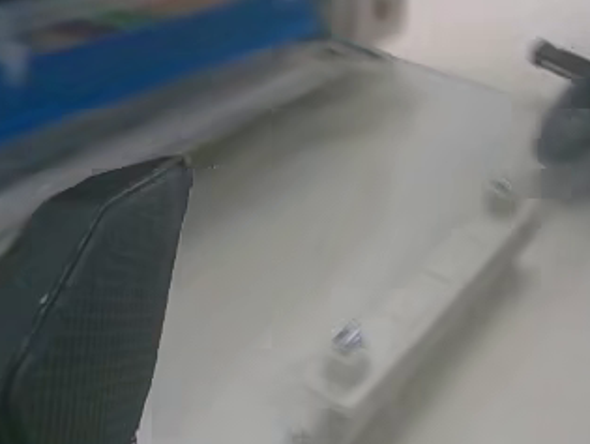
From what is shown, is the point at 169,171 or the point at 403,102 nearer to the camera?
the point at 169,171

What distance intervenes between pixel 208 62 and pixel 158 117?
3.1cm

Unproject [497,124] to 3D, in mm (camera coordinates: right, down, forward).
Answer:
(100, -48, 356)

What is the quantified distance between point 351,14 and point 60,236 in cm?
32.3

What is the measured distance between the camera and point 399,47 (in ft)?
1.394

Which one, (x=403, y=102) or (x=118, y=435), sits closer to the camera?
(x=118, y=435)

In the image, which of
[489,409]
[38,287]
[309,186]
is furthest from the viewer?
[309,186]

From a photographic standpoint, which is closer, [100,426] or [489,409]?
[100,426]

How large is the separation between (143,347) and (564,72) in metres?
0.348

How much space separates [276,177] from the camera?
0.323 metres

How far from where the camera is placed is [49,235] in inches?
3.03

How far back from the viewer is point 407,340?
0.783 ft

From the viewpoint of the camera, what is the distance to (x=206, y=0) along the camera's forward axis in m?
0.306

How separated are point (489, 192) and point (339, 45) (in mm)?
124

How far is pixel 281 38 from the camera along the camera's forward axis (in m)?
0.347

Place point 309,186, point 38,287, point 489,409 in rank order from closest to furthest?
point 38,287
point 489,409
point 309,186

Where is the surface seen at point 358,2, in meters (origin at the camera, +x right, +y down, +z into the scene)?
(0.033, -0.114, 0.374)

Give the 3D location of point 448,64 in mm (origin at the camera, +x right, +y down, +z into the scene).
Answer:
(87, -89, 407)

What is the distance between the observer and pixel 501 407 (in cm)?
22.7

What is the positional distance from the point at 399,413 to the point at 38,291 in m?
0.174

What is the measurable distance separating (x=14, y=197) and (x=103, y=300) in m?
0.200

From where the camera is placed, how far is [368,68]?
0.404 metres

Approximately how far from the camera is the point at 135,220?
0.276 ft
